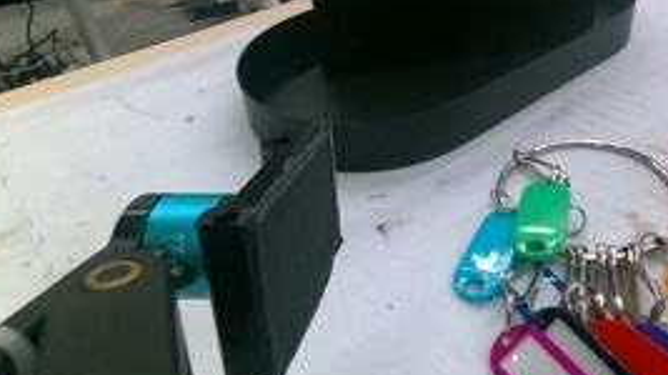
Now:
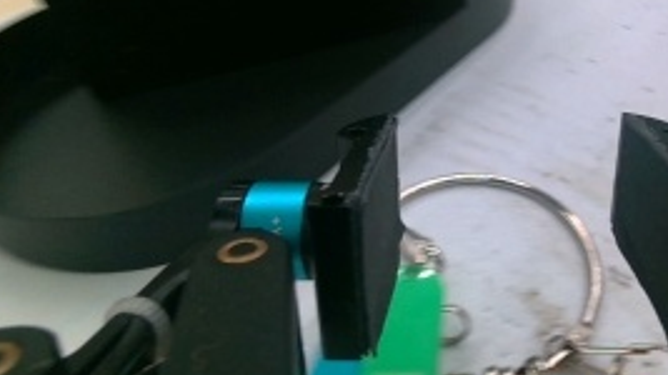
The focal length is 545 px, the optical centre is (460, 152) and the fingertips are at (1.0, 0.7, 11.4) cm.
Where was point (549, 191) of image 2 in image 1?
[650, 156]
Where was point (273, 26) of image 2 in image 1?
[449, 36]
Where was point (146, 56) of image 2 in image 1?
[363, 47]
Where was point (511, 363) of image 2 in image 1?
[616, 244]
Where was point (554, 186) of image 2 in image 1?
[654, 154]
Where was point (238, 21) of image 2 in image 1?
[427, 29]
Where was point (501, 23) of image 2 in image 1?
[620, 49]
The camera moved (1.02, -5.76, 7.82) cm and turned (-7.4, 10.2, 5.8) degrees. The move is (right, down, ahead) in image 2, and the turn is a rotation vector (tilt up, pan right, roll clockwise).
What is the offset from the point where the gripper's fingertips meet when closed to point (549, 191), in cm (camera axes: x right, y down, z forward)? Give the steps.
Match in image 1: (650, 156)
Lens distortion: small
With the camera's turn undone = (650, 156) rotated by (7.4, -10.2, -5.8) degrees = (544, 73)
Parallax in y = 73 − 191 = -118 px
Pixels from centre = 73 − 152 = -79 px
Depth = (focal length × move down − pixels from centre × move ahead) ÷ parallax = (545 × (-5.76) − (-79) × 7.82) ÷ (-118) = (-3139.2 − (-617.78)) ÷ (-118) = -2521.42 ÷ (-118) = 21.4 cm
Right of the camera = (x − centre x) × depth ÷ focal length = (549 − 460) × 21.4 ÷ 545 = 3.5 cm
Down from the camera = (y − centre y) × depth ÷ focal length = (191 − 152) × 21.4 ÷ 545 = 1.5 cm
Offset = (right, down, depth) − fingertips = (3.5, 1.5, 21.4) − (1.0, 0.7, 11.4) = (2.5, 0.8, 10.0) cm
If I closed now, would that point be between the fingertips? no
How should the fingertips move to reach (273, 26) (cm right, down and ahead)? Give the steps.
Match in image 1: (449, 36)
Lens distortion: small
With the camera's turn undone = (449, 36) rotated by (7.4, -10.2, -5.8) degrees = (332, -37)
Parallax in y = -37 − 26 = -63 px
Pixels from centre = -37 − 152 = -189 px
Depth = (focal length × move down − pixels from centre × move ahead) ÷ parallax = (545 × (-5.76) − (-189) × 7.82) ÷ (-63) = (-3139.2 − (-1477.98)) ÷ (-63) = -1661.22 ÷ (-63) = 26.4 cm
Right of the camera = (x − centre x) × depth ÷ focal length = (273 − 460) × 26.4 ÷ 545 = -9.1 cm
Down from the camera = (y − centre y) × depth ÷ focal length = (26 − 152) × 26.4 ÷ 545 = -6.1 cm
Offset = (right, down, depth) − fingertips = (-9.1, -6.1, 26.4) − (1.0, 0.7, 11.4) = (-10.1, -6.8, 15.0) cm
If I closed now, would that point be between the fingertips? no
